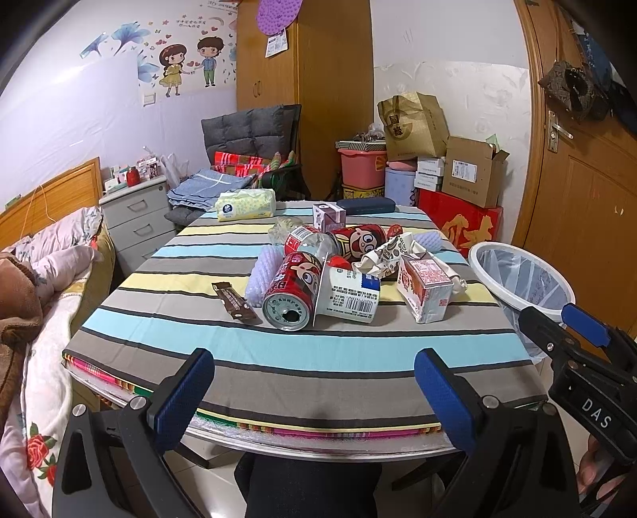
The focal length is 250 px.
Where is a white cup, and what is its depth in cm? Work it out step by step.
Position in the image: (350, 295)
Opposite edges: (320, 284), (379, 296)
Size in pixels = sqrt((379 - 320)^2 + (296 - 284)^2) = 60 px
True size: about 5.7 cm
Distance = focal length * true size / size in pixels = 250 * 5.7 / 60 = 23.8 cm
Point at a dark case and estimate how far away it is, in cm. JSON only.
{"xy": [365, 205], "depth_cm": 53.9}
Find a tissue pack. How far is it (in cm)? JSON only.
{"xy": [246, 204], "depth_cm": 51.0}
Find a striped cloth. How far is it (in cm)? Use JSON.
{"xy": [302, 350], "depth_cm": 22.1}
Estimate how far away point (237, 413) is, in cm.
16.4
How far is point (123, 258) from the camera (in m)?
1.002
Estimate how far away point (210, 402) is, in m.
0.169
